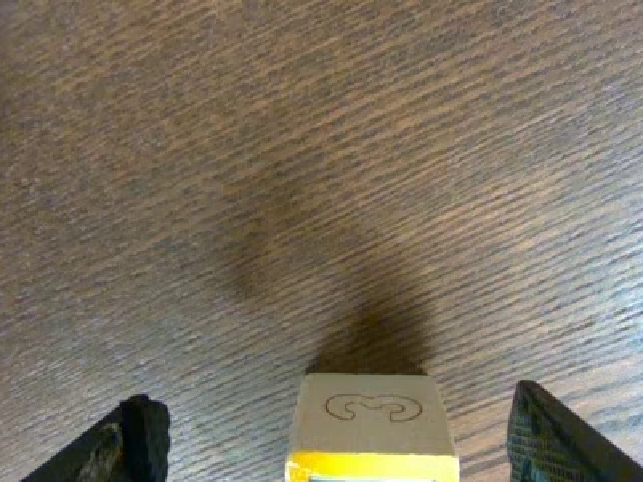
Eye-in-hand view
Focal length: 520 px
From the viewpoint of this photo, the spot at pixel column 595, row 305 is 11.0 centimeters away.
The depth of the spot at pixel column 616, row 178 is 10.4 centimeters.
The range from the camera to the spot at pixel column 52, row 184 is 11.4 centimeters.
